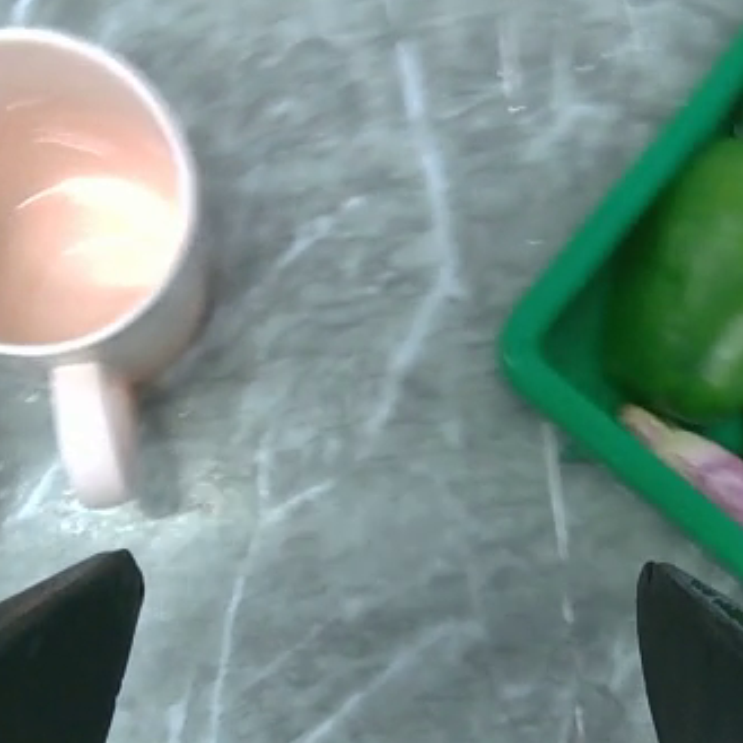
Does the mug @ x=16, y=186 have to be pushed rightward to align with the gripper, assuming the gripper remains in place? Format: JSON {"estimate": true}
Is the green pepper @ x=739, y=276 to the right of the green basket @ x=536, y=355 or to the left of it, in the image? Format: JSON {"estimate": "right"}
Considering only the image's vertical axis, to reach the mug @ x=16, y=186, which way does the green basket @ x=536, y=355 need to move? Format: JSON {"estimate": "up"}
